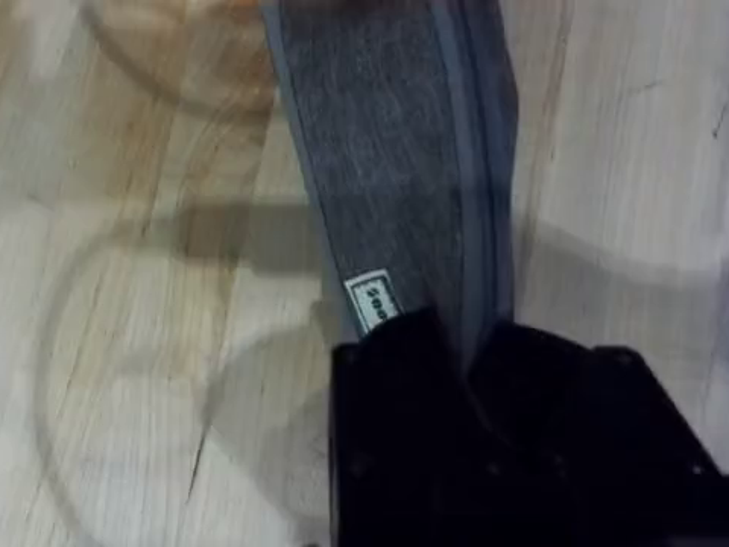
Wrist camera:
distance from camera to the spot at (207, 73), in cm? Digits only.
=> 26.7
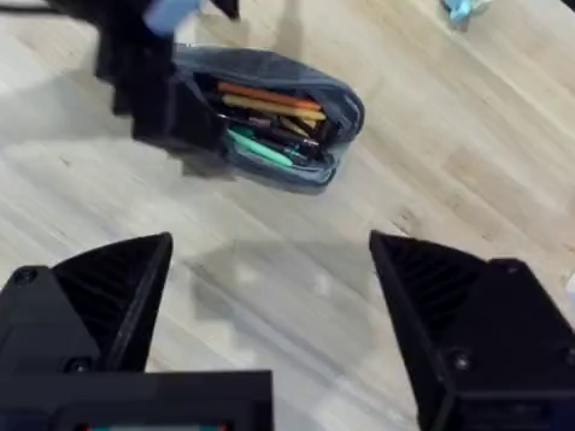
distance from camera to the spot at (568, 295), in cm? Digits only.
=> 56.7
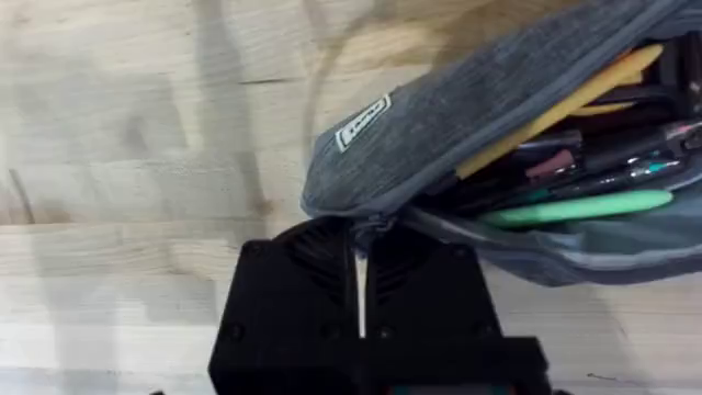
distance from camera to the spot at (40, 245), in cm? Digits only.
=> 32.4
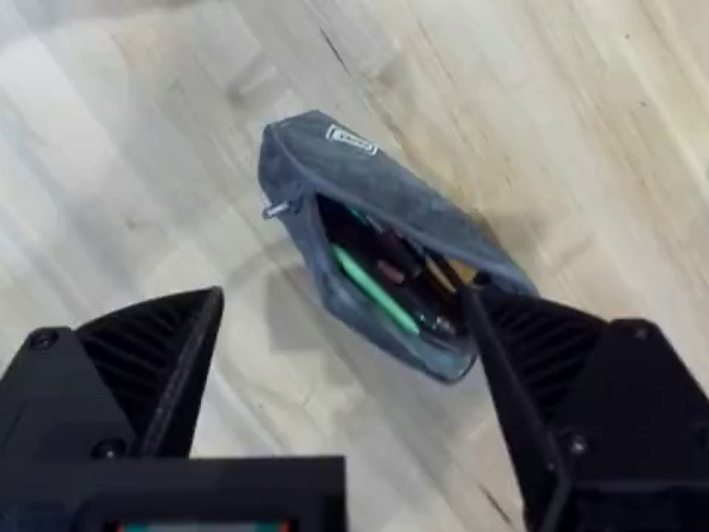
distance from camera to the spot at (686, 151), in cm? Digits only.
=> 44.1
